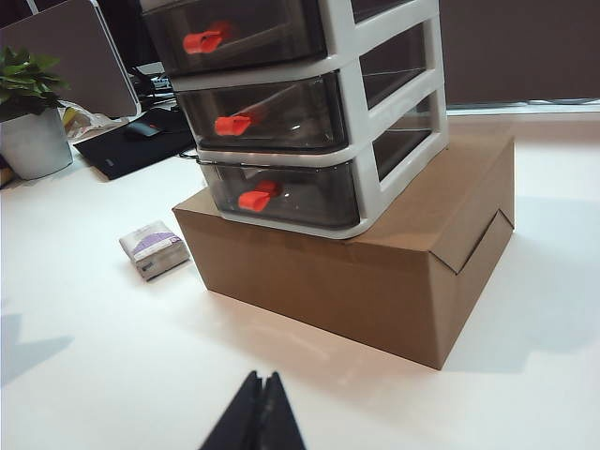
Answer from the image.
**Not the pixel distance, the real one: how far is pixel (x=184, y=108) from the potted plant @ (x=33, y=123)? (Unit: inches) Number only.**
30.7

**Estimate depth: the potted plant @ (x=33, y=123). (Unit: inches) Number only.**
35.2

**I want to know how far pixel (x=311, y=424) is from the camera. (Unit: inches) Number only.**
10.5

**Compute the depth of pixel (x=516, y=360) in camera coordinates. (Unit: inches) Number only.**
10.7

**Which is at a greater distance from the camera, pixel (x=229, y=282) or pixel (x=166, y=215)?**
pixel (x=166, y=215)

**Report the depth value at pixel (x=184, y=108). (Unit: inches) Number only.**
11.7

